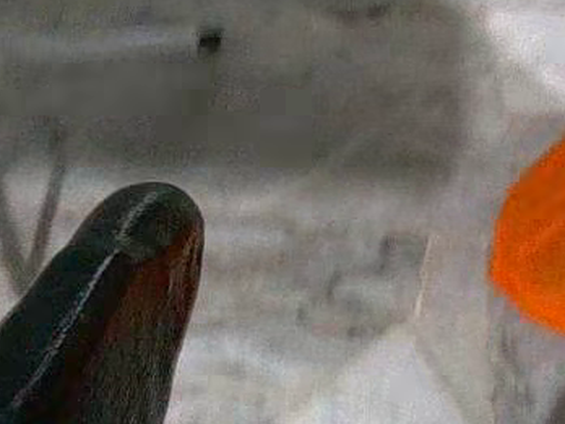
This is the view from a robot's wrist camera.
depth to point (247,145):
0.81 metres
farther from viewpoint point (26,82) vs point (232,285):
point (26,82)
range point (487,353) to point (101,51):
0.57 metres
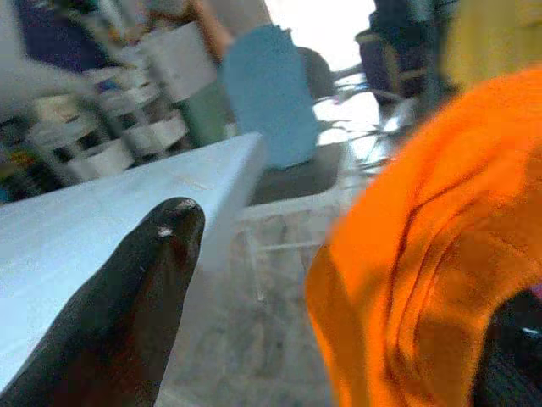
depth to point (2,295):
0.48 metres
farther from viewpoint point (309,75) vs point (131,206):
point (309,75)
range point (131,206) to point (300,67):
0.69 metres
